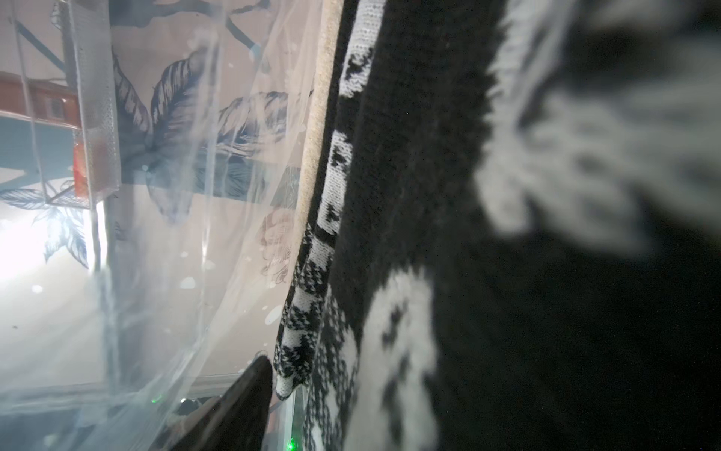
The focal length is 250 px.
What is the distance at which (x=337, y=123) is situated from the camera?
11.1 cm

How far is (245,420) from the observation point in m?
0.072

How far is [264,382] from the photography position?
8.2 centimetres

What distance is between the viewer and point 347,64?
10.3 centimetres

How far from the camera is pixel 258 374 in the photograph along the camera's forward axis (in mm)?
81

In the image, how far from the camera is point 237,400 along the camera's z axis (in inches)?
2.77

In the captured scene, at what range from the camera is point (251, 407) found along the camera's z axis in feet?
0.246
